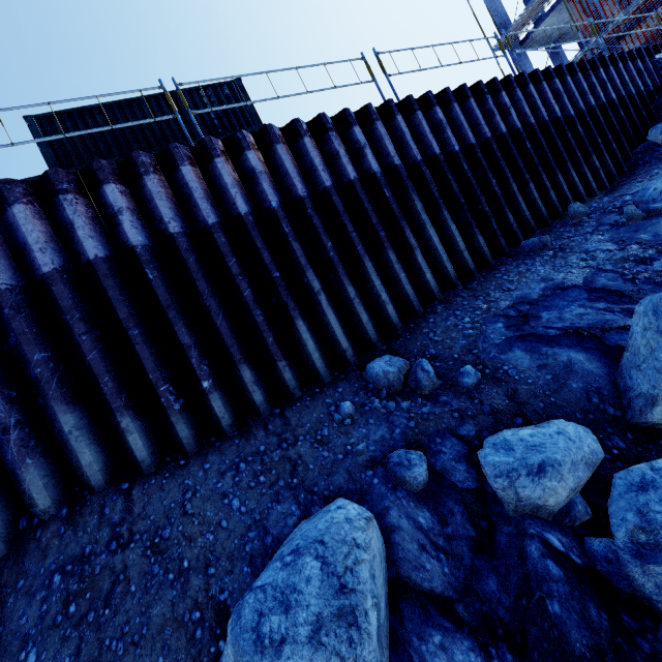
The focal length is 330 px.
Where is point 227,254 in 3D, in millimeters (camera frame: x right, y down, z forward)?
(-1468, -1074, 4676)

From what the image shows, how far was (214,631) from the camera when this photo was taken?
270 cm

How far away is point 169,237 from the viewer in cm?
450

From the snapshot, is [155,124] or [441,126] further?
[155,124]

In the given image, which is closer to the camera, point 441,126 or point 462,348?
point 462,348

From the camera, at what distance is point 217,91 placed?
10422mm

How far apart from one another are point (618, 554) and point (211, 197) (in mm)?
5797

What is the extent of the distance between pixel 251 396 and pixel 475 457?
2812mm

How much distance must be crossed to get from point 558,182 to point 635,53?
615 centimetres

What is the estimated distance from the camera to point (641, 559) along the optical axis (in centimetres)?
215

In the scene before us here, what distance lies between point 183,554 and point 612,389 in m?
4.50

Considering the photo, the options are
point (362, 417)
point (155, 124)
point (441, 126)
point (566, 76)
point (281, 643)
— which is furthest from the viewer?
point (155, 124)

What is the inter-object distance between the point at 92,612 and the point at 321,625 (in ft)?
7.82

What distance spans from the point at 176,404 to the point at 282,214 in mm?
3099

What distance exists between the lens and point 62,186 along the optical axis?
13.5 ft

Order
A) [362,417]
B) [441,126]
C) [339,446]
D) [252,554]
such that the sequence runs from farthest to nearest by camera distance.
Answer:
[441,126], [362,417], [339,446], [252,554]

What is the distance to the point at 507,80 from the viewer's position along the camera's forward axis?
7.43m

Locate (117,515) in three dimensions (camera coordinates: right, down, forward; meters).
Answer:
(-2.30, 1.99, 3.57)

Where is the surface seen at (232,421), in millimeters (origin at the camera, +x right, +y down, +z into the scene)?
(-1306, 1196, 4375)

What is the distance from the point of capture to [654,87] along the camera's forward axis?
9.65 meters

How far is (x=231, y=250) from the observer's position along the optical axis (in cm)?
473

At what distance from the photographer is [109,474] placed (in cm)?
388

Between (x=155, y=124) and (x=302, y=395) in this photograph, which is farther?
(x=155, y=124)
